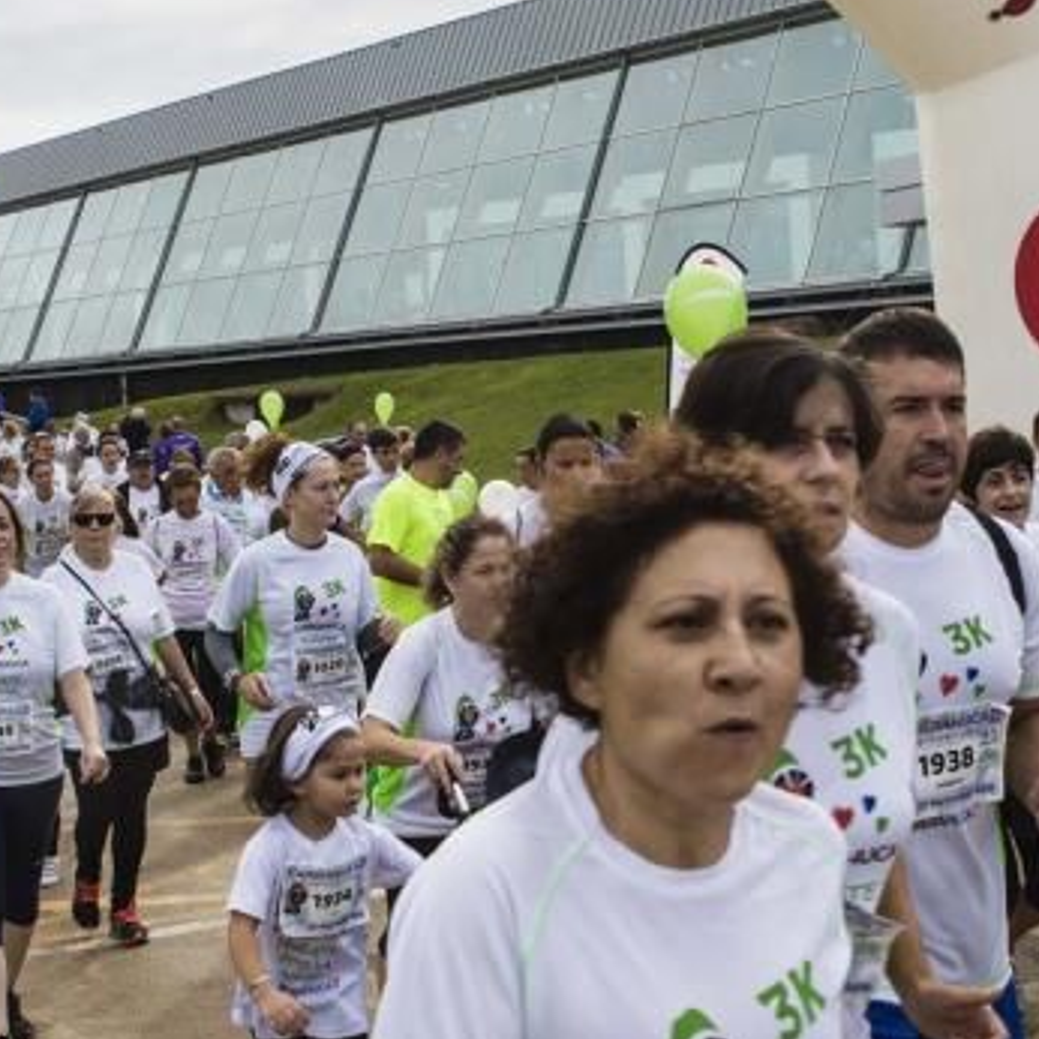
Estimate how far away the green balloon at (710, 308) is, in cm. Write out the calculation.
Endpoints: (703, 256), (703, 357)
Physical span ≈ 32.8 cm
Span in the image = 357 − 256 = 101 px
Focal length ≈ 1870 px
Distance = focal length × physical span / span in the image = 1870 × 32.8 / 101 = 607.3 cm
